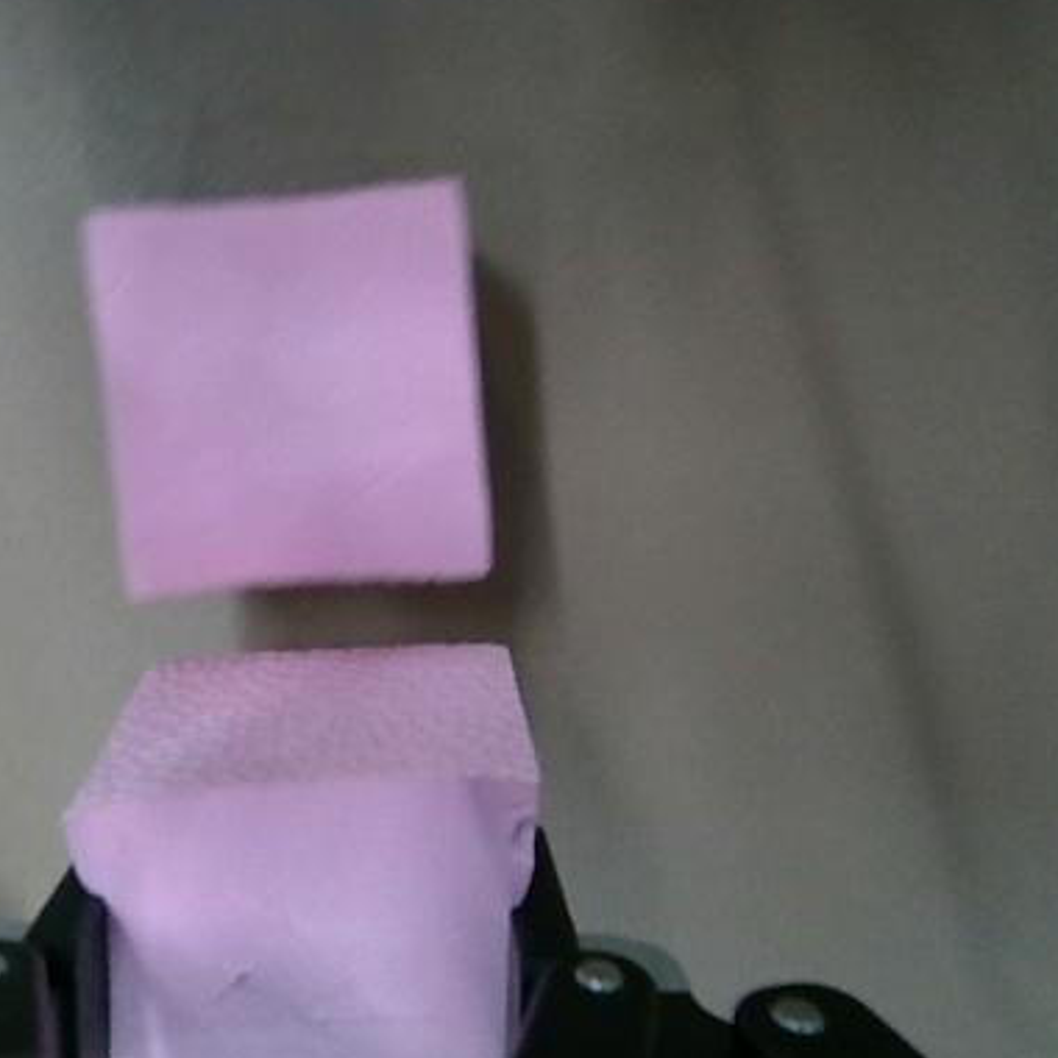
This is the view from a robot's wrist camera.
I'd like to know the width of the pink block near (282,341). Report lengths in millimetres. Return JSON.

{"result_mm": 59}

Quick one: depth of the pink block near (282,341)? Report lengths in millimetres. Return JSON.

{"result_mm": 171}

